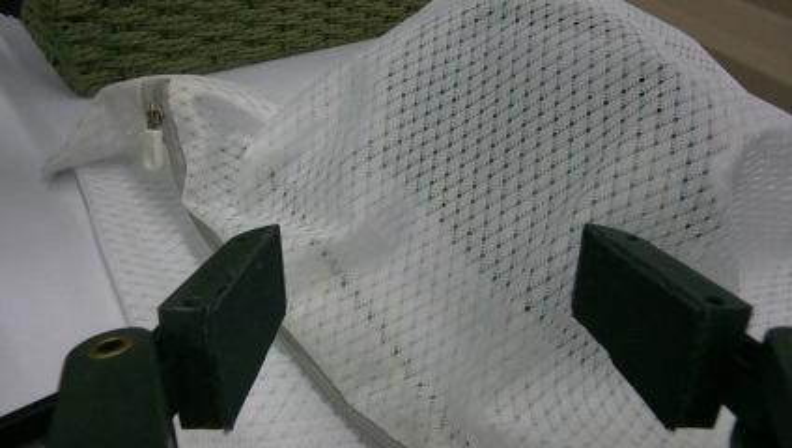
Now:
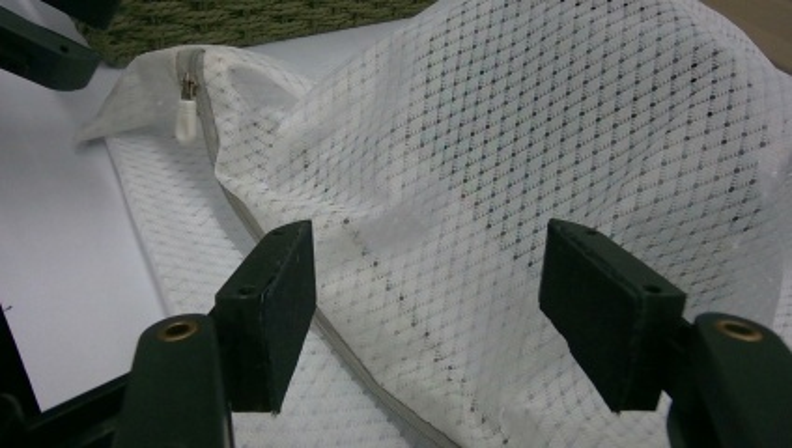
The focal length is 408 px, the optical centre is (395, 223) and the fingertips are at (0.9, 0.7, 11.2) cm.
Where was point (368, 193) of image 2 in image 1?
[334, 214]
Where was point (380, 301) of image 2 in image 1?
[348, 321]
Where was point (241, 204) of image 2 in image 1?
[209, 230]
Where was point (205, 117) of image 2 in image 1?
[171, 145]
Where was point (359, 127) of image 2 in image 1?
[324, 150]
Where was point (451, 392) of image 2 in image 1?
[420, 410]
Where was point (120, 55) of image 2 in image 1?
[91, 84]
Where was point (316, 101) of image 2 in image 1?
[281, 126]
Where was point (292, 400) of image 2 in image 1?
[261, 425]
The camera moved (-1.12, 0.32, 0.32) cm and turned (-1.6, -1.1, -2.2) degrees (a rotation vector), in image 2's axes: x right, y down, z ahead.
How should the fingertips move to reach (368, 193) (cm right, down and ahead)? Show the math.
Same point in image 1: (334, 214)
Lens distortion: small
Without the rotation = (334, 214) rotated by (1.6, 1.1, 2.2) degrees = (343, 200)
Parallax in x = 343 - 368 = -25 px
Pixels from centre = 343 - 395 = -52 px
Depth = (focal length × move right - pixels from centre × move ahead) / parallax = (408 × (-1.12) - (-52) × 0.32) / (-25) = (-456.96 - (-16.64)) / (-25) = -440.32 / (-25) = 17.6 cm
Right of the camera = (x - centre x) × depth / focal length = (368 - 395) × 17.6 / 408 = -1.2 cm
Down from the camera = (y - centre y) × depth / focal length = (193 - 223) × 17.6 / 408 = -1.3 cm
From the fingertips = (right, down, depth) - fingertips = (-1.2, -1.3, 17.6) - (0.9, 0.7, 11.2) = (-2.1, -2.0, 6.4) cm
Between the fingers? no
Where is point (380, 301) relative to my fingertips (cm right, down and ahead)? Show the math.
Same point in image 1: (348, 321)
Lens distortion: small
Without the rotation = (348, 321) rotated by (1.6, 1.1, 2.2) degrees = (353, 307)
Parallax in x = 353 - 380 = -27 px
Pixels from centre = 353 - 395 = -42 px
Depth = (focal length × move right - pixels from centre × move ahead) / parallax = (408 × (-1.12) - (-42) × 0.32) / (-27) = (-456.96 - (-13.44)) / (-27) = -443.52 / (-27) = 16.4 cm
Right of the camera = (x - centre x) × depth / focal length = (380 - 395) × 16.4 / 408 = -0.6 cm
Down from the camera = (y - centre y) × depth / focal length = (301 - 223) × 16.4 / 408 = 3.1 cm
From the fingertips = (right, down, depth) - fingertips = (-0.6, 3.1, 16.4) - (0.9, 0.7, 11.2) = (-1.5, 2.4, 5.2) cm
Between the fingers? no
